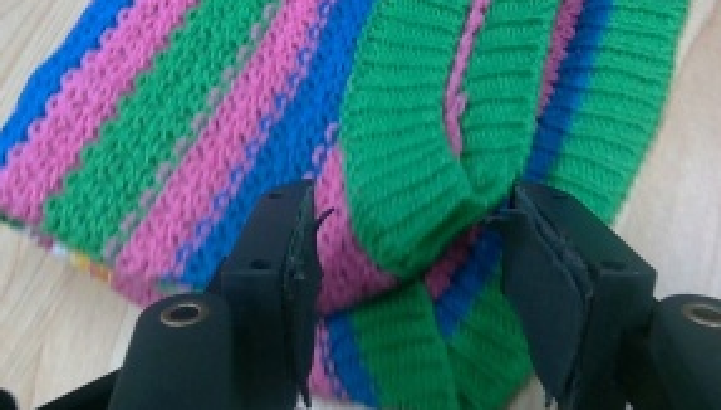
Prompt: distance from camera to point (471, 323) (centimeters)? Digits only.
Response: 9.7

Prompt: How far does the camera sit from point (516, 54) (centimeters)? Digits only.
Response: 11.2

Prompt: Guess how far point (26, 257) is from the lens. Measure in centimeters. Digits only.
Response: 15.6

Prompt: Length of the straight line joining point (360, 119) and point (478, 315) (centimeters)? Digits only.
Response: 4.5

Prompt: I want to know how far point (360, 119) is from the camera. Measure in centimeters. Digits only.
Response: 11.2

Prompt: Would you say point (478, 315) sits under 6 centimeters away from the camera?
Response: No.

